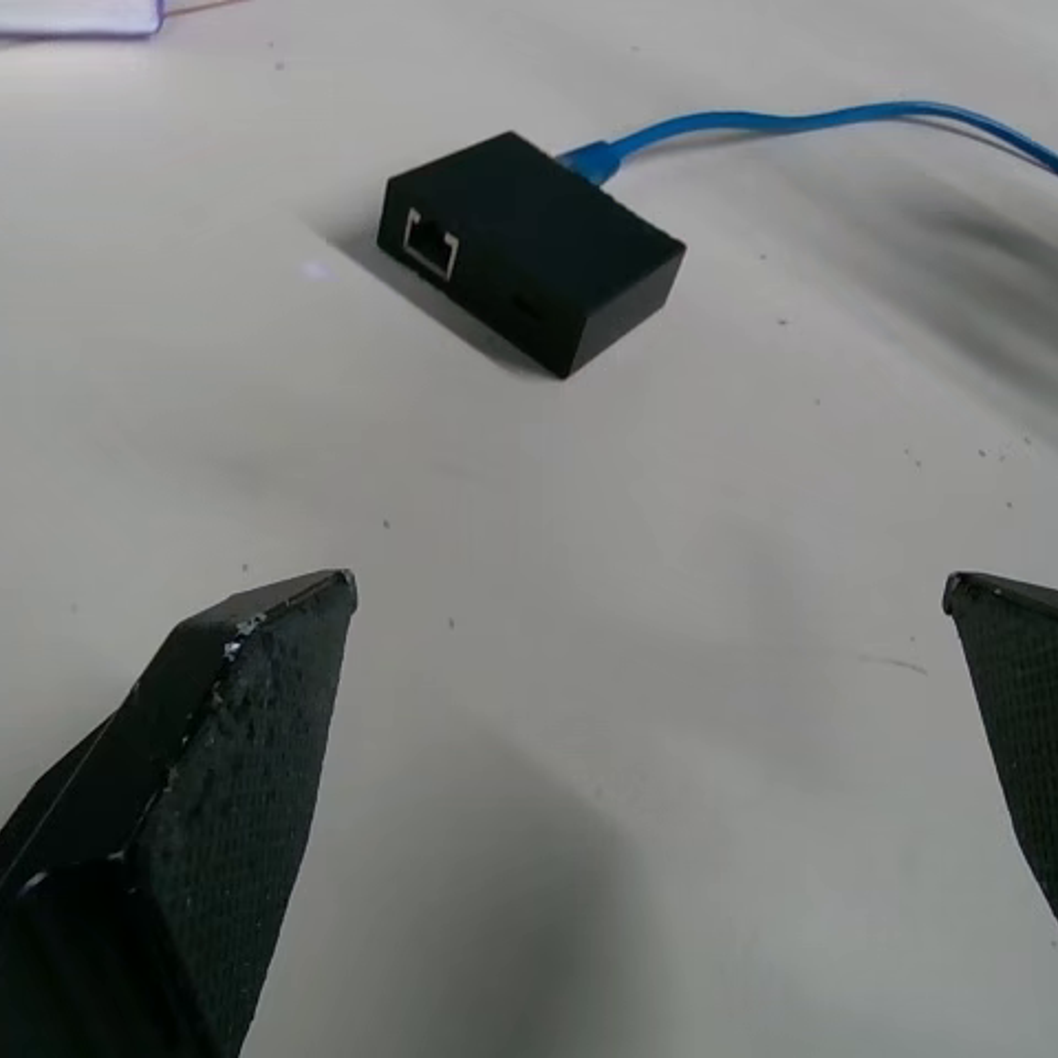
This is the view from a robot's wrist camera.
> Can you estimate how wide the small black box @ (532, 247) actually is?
59 mm
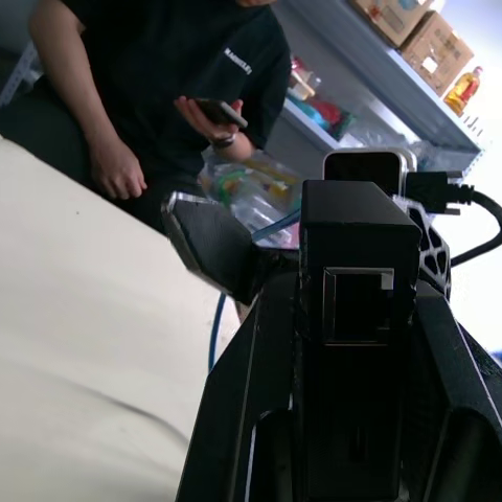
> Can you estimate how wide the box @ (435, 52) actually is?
222 mm
